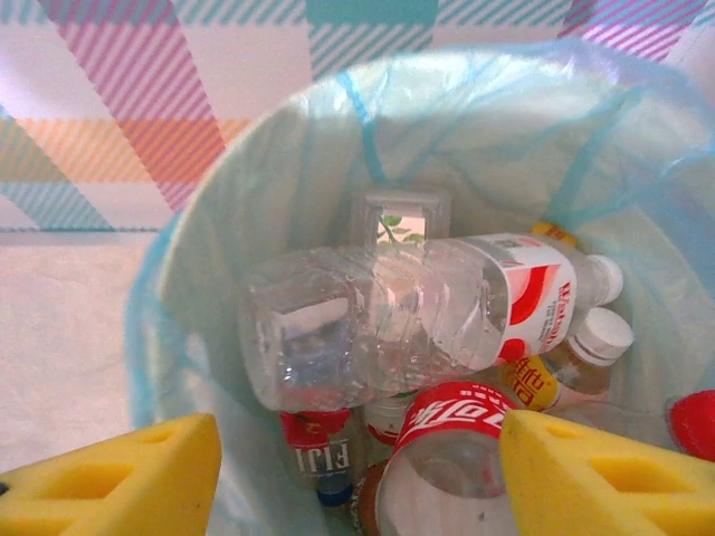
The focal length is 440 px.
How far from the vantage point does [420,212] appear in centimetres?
24.2

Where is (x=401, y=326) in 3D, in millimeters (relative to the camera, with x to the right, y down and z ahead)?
(21, 24, 184)

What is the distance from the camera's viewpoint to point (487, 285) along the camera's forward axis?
0.200 m

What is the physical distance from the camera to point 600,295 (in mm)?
260

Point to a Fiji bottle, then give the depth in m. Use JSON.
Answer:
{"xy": [318, 447], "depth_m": 0.270}

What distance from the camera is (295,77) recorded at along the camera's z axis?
0.338 m

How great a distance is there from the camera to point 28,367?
0.448 meters

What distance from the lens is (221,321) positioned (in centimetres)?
20.9

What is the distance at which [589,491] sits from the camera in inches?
2.37

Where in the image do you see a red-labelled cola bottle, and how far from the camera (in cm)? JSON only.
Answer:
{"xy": [464, 430], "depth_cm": 17.2}

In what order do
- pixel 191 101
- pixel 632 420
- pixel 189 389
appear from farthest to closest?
pixel 191 101, pixel 632 420, pixel 189 389

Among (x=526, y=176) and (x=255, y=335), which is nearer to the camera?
(x=255, y=335)

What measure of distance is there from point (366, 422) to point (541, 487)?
0.226 m

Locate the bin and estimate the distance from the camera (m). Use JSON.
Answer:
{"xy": [279, 168], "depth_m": 0.222}

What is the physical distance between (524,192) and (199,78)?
0.256m

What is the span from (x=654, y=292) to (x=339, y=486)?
228mm

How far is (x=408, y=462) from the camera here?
0.183 meters

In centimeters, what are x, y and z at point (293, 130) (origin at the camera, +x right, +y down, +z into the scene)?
(-2.9, -6.8, 21.4)

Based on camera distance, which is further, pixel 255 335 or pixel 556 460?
pixel 255 335

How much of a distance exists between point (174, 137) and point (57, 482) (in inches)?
15.06
